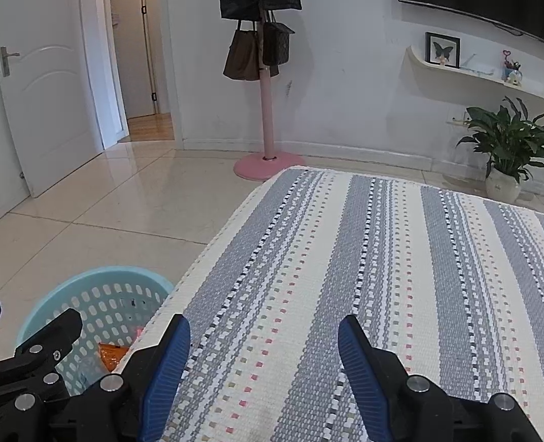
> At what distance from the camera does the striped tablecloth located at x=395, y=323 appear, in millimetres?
266
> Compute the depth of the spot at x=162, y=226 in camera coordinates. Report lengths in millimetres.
1171
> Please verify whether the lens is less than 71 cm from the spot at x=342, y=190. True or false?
true
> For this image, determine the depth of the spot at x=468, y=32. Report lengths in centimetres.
112.1
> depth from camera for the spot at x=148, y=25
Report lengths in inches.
103.8
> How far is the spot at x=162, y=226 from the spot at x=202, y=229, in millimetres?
176
